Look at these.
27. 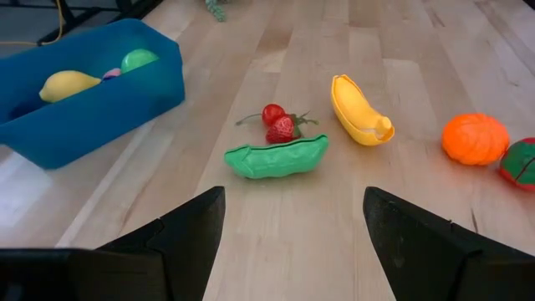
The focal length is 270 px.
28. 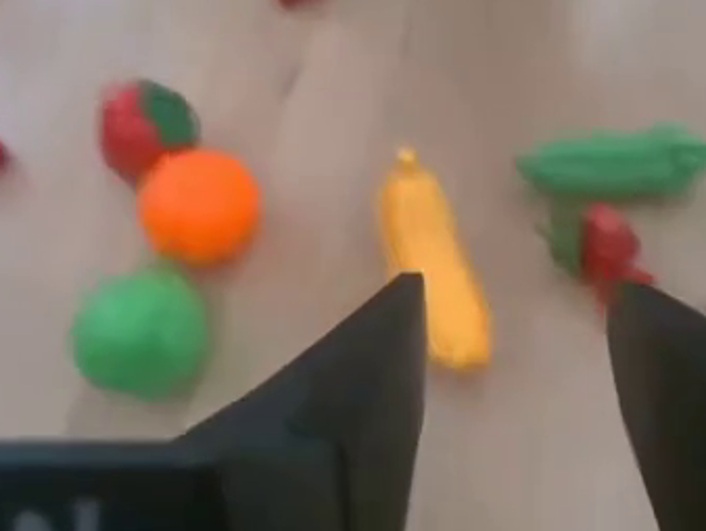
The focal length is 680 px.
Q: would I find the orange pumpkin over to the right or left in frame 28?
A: left
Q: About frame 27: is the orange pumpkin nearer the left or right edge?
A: right
